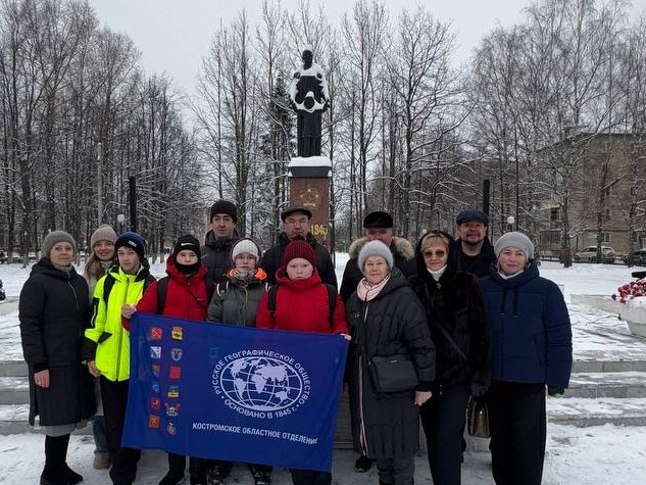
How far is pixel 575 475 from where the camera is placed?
3637 millimetres

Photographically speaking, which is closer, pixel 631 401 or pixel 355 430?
pixel 355 430

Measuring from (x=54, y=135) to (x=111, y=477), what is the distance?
92.3ft

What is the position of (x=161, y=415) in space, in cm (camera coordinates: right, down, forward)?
(-112, 120, 307)

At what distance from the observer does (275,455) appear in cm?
297

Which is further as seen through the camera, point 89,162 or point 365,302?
point 89,162

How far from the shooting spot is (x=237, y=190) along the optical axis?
24445 millimetres

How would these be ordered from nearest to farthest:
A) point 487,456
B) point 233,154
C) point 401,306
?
point 401,306
point 487,456
point 233,154

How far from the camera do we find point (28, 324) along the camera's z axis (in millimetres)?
2989

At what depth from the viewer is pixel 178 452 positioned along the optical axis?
304cm

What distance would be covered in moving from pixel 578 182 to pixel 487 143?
5.93 metres

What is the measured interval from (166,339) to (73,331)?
72 cm

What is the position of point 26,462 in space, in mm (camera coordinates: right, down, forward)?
(-2525, 1865, 3714)

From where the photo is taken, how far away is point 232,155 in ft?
80.9

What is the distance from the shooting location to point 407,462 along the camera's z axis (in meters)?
2.86

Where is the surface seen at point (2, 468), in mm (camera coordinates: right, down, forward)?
(-2648, 1862, 3603)

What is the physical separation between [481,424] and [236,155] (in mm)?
22976

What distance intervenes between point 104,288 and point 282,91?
75.8 ft

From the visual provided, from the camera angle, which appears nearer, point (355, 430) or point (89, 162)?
point (355, 430)

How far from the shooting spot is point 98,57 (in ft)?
95.9

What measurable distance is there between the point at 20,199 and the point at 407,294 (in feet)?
102

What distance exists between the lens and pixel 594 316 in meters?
9.82

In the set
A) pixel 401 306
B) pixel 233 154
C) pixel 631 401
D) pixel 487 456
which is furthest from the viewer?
pixel 233 154
